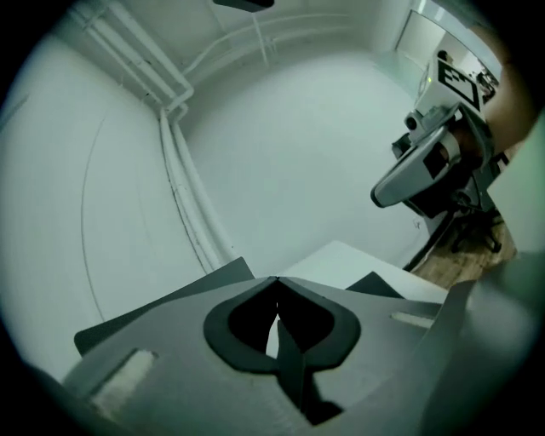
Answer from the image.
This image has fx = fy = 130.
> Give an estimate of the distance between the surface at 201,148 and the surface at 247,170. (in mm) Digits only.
679
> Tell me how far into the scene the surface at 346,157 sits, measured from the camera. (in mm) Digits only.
986
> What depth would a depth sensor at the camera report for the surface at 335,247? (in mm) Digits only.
767
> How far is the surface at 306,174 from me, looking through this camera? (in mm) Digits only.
1031
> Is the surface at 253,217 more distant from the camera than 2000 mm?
nope
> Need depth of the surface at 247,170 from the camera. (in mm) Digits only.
1118
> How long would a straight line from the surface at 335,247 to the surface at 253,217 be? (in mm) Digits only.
673
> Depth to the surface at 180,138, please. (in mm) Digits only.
999
